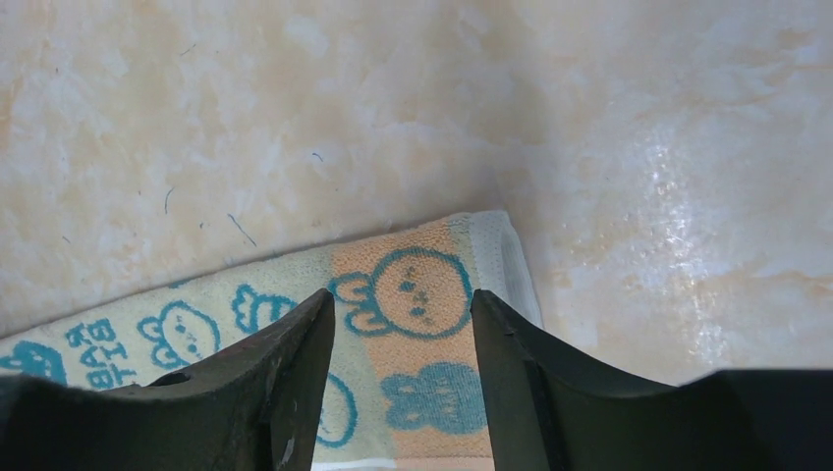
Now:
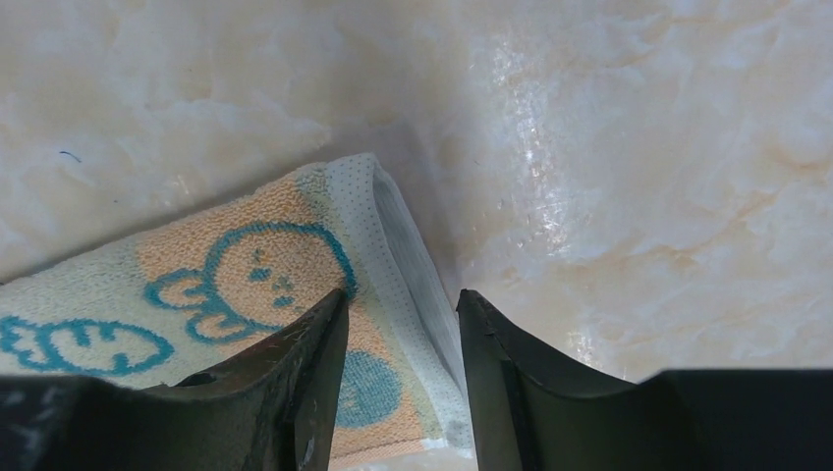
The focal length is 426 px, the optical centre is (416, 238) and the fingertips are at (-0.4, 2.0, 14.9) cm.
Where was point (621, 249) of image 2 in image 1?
[745, 270]
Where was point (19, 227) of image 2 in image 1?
[274, 202]
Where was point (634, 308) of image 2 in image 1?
[761, 333]
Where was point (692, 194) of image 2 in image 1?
[823, 222]
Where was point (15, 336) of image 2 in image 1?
[242, 299]
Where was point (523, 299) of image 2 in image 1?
[643, 307]
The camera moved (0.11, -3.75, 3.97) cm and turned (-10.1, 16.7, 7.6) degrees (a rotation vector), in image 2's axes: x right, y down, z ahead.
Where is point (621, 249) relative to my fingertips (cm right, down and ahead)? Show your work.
Same point in image 1: (745, 270)
Lens distortion: small
Without the rotation = (745, 270) rotated by (10.1, -16.7, -7.6) degrees = (578, 165)
Disparity in y = 165 − 249 = -84 px
Pixels from centre = 165 − 238 = -73 px
Depth = (focal length × move down − pixels from centre × move ahead) / disparity = (426 × (-3.75) − (-73) × 3.97) / (-84) = (-1597.5 − (-289.81)) / (-84) = -1307.69 / (-84) = 15.6 cm
Right of the camera = (x − centre x) × depth / focal length = (621 − 416) × 15.6 / 426 = 7.5 cm
Down from the camera = (y − centre y) × depth / focal length = (249 − 238) × 15.6 / 426 = 0.4 cm
From the fingertips = (right, down, depth) − fingertips = (7.5, 0.4, 15.6) − (-0.4, 2.0, 14.9) = (7.9, -1.6, 0.7) cm
Would the fingertips close on that exact spot? no
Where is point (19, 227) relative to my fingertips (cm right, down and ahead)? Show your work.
Same point in image 1: (274, 202)
Lens distortion: small
Without the rotation = (274, 202) rotated by (10.1, -16.7, -7.6) degrees = (99, 144)
Disparity in y = 144 − 227 = -83 px
Pixels from centre = 144 − 238 = -94 px
Depth = (focal length × move down − pixels from centre × move ahead) / disparity = (426 × (-3.75) − (-94) × 3.97) / (-83) = (-1597.5 − (-373.18)) / (-83) = -1224.32 / (-83) = 14.8 cm
Right of the camera ≈ -14.0 cm
Down from the camera ≈ -0.4 cm
From the fingertips = (right, down, depth) − fingertips = (-14.0, -0.4, 14.8) − (-0.4, 2.0, 14.9) = (-13.6, -2.4, -0.1) cm
Would the fingertips close on that exact spot? no
